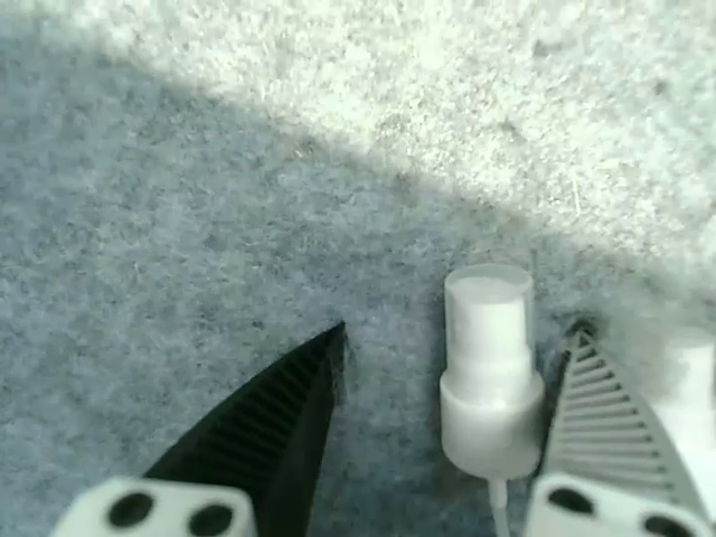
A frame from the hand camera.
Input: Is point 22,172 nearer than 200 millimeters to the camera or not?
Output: yes
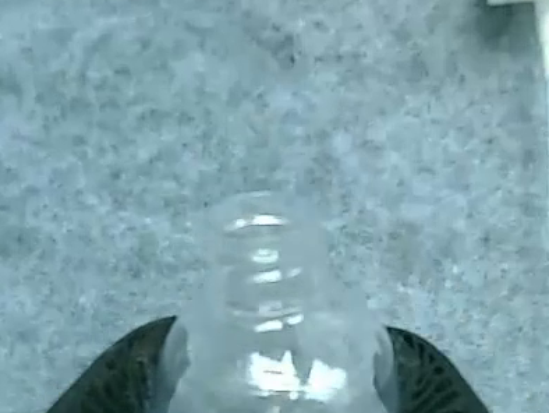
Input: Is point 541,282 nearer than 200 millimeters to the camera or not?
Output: yes
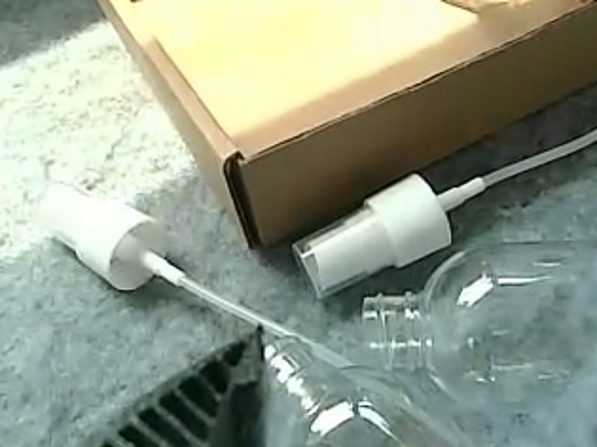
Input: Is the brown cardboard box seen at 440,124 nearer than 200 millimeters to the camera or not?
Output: no
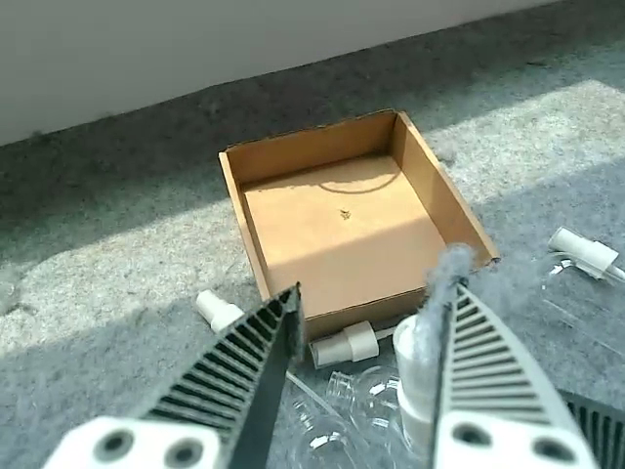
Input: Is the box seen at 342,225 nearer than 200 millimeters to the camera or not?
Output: no
